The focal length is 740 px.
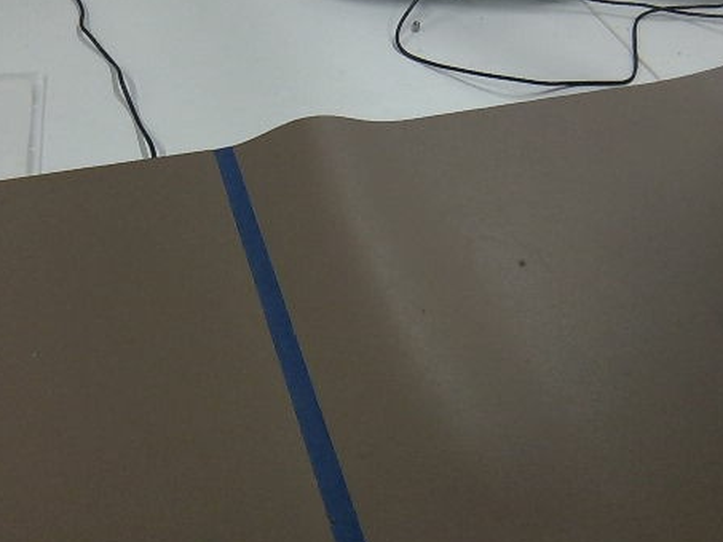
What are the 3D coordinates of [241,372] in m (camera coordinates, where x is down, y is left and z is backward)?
(0.042, 0.049, -0.303)

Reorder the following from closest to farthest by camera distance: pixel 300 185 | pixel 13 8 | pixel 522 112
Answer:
pixel 300 185 < pixel 522 112 < pixel 13 8

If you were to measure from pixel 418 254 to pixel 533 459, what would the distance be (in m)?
0.11

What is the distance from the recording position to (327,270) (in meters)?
0.34

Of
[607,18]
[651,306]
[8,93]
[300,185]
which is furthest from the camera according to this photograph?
[607,18]

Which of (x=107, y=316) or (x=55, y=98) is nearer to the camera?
(x=107, y=316)

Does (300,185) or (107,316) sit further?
(300,185)

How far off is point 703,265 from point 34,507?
31.2 centimetres

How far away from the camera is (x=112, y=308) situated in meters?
0.32

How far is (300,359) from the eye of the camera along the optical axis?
30.8 centimetres

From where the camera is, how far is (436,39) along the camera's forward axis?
0.68m

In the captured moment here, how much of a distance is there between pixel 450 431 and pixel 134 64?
45.7 centimetres

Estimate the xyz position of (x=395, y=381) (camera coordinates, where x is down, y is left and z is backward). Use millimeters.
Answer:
(46, -14, -305)

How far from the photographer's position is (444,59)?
0.65 m

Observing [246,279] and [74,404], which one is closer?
[74,404]

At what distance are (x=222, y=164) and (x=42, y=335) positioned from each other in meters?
0.13

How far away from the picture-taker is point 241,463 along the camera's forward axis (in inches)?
10.86

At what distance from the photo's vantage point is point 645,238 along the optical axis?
37.3 cm

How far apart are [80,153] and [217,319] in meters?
0.28

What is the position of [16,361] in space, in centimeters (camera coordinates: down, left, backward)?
(3.7, 14.0, -29.8)

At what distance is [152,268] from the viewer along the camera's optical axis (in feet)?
1.10

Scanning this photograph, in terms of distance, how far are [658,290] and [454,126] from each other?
5.65 inches

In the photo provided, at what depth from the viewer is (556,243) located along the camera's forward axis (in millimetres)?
365
